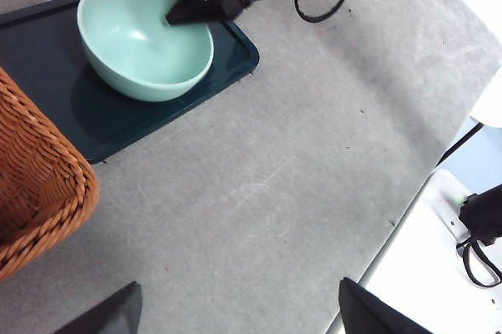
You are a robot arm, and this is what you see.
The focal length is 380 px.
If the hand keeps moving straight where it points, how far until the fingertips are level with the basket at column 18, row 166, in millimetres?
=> 169 millimetres
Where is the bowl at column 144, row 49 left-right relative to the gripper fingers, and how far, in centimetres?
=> Left: 10.3 centimetres
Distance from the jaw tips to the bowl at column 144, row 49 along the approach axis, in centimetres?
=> 32.4 centimetres
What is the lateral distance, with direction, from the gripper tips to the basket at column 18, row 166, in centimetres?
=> Left: 16.7 centimetres
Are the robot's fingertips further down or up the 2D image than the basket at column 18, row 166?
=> Down
